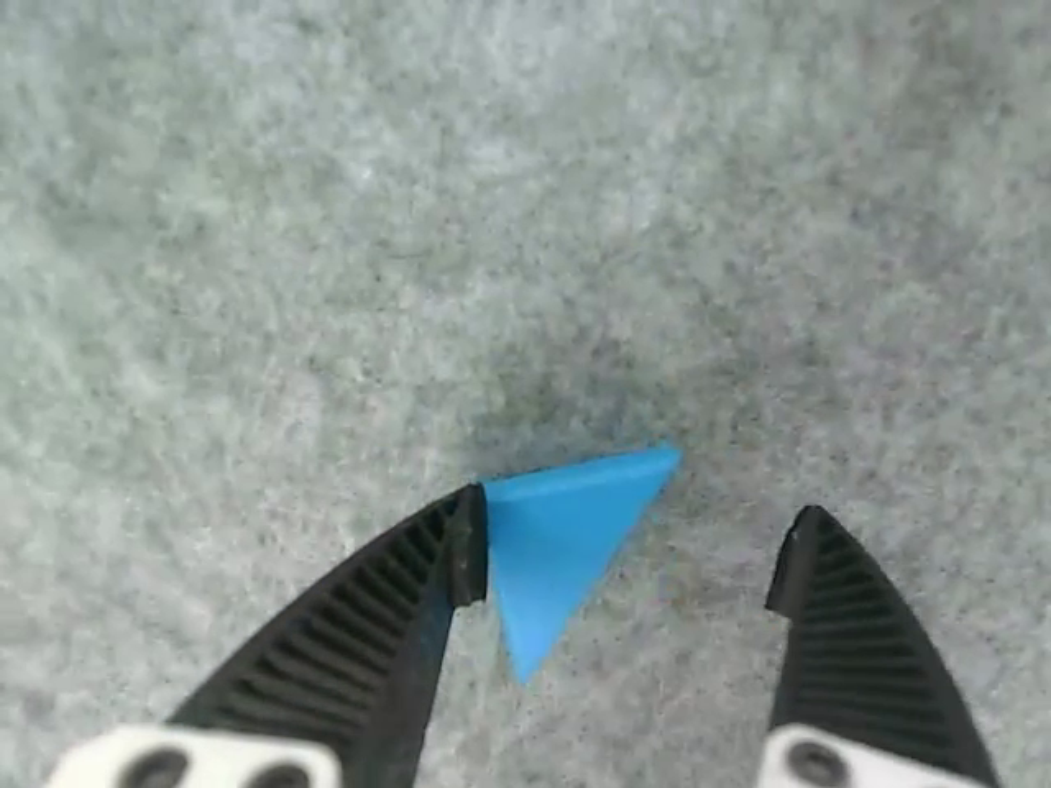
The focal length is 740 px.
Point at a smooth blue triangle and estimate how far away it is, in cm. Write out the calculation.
Position in the image: (560, 521)
Edge pixels: (485, 489), (605, 570)
Size in the image = √((605 - 485)² + (570 - 489)²) = 145 px
Actual size ≈ 2.4 cm
Depth = focal length · actual size / size in the image = 740 · 2.4 / 145 = 12.2 cm
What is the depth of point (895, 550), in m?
0.135
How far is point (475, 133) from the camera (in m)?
0.113
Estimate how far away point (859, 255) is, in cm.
12.2
